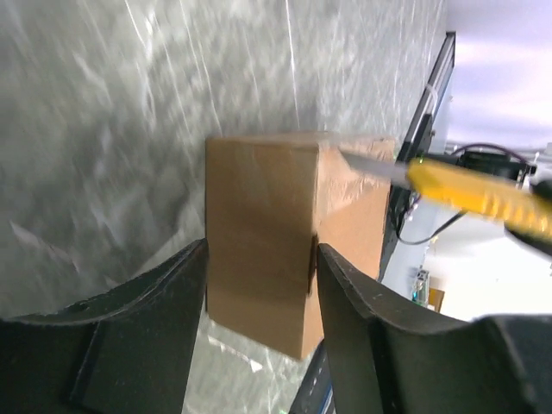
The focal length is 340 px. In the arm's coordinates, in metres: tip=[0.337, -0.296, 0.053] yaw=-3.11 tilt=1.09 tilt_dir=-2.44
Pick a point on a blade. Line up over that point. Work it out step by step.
Blade: at (388, 170)
Where the gripper would land: (233, 240)
Gap right in the image ≈ 0.026 m
Gap up in the image ≈ 0.036 m
Image right, in the arm's axes = (cos(yaw), sin(yaw)) = (cos(-3.11), sin(-3.11)) = (-1.000, -0.032)
Image up, in the arm's axes = (-sin(yaw), cos(yaw)) = (0.032, -1.000)
Move = gap right × image right + gap up × image up = 0.026 × (-1.000, -0.032) + 0.036 × (0.032, -1.000) = (-0.025, -0.037) m
New position = tip + move = (0.337, -0.296) + (-0.025, -0.037) = (0.312, -0.333) m
Distance to move = √((-0.025)² + (-0.037)²) = 0.045 m
Already lined up (within 0.02 m)? 0.045 ≥ 0.02, so no
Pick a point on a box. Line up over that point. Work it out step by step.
Box: at (285, 194)
Where the gripper would land: (233, 240)
Gap right in the image ≈ 0.006 m
Gap up in the image ≈ 0.026 m
Image right, in the arm's axes = (cos(yaw), sin(yaw)) = (cos(-3.11), sin(-3.11)) = (-1.000, -0.032)
Image up, in the arm's axes = (-sin(yaw), cos(yaw)) = (0.032, -1.000)
Move = gap right × image right + gap up × image up = 0.006 × (-1.000, -0.032) + 0.026 × (0.032, -1.000) = (-0.005, -0.026) m
New position = tip + move = (0.337, -0.296) + (-0.005, -0.026) = (0.332, -0.322) m
Distance to move = √((-0.005)² + (-0.026)²) = 0.026 m
Already lined up (within 0.02 m)? 0.026 ≥ 0.02, so no
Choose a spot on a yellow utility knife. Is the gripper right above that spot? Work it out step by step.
Yellow utility knife: at (467, 190)
Where the gripper would land: (233, 240)
Gap right in the image ≈ 0.029 m
Gap up in the image ≈ 0.032 m
Image right, in the arm's axes = (cos(yaw), sin(yaw)) = (cos(-3.11), sin(-3.11)) = (-1.000, -0.032)
Image up, in the arm's axes = (-sin(yaw), cos(yaw)) = (0.032, -1.000)
Move = gap right × image right + gap up × image up = 0.029 × (-1.000, -0.032) + 0.032 × (0.032, -1.000) = (-0.028, -0.033) m
New position = tip + move = (0.337, -0.296) + (-0.028, -0.033) = (0.309, -0.329) m
Distance to move = √((-0.028)² + (-0.033)²) = 0.043 m
Lined up (within 0.02 m)? 0.043 ≥ 0.02, so no
